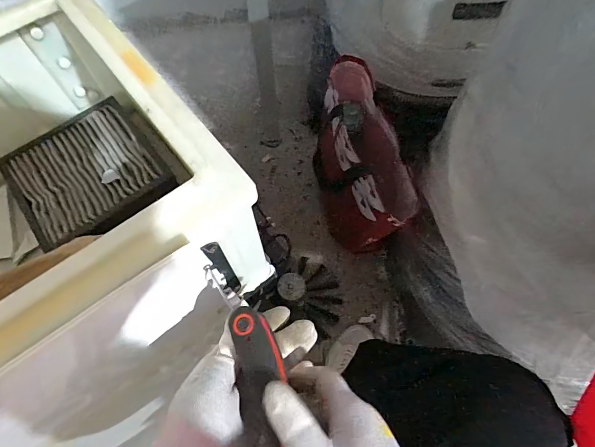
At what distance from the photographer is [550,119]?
38.9 centimetres

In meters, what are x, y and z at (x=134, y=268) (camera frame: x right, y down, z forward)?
(-0.125, 0.034, 0.271)

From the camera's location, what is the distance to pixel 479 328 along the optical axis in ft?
1.948

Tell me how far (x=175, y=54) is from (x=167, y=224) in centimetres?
115.0

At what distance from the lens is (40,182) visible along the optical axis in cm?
49.5

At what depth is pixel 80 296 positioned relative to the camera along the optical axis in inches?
10.29

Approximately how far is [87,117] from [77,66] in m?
0.072

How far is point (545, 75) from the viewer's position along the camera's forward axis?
39.6 cm

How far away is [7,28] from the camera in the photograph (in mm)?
403

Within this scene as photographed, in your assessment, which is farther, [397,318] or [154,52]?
[154,52]

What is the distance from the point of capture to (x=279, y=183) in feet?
3.469

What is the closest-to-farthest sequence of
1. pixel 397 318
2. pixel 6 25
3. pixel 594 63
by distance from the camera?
pixel 594 63 < pixel 6 25 < pixel 397 318

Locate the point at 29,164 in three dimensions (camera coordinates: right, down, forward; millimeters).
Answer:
(-382, -85, 506)

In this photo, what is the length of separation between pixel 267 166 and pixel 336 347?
0.569m

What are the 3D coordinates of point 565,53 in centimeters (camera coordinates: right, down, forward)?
(28.5, -18.1, 37.7)

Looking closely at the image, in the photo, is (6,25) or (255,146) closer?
(6,25)

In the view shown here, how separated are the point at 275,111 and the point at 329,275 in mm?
518

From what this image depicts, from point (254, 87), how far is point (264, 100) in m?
0.064

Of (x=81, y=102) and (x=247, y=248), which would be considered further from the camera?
(x=81, y=102)

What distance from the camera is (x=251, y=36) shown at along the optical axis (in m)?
1.086

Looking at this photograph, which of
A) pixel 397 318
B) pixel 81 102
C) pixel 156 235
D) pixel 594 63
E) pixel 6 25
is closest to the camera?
pixel 156 235

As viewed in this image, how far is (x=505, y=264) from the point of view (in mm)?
489

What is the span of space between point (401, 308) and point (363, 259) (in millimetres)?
145
